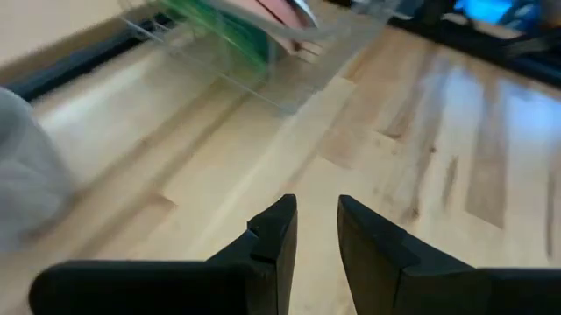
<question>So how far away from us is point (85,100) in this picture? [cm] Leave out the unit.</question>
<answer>36.6</answer>
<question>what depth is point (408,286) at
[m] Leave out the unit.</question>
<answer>0.054</answer>
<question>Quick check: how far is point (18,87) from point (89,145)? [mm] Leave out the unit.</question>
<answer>150</answer>
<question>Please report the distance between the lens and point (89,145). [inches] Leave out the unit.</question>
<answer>12.8</answer>
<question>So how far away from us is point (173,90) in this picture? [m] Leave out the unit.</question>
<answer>0.391</answer>
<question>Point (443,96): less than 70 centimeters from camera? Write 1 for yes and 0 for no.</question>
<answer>1</answer>
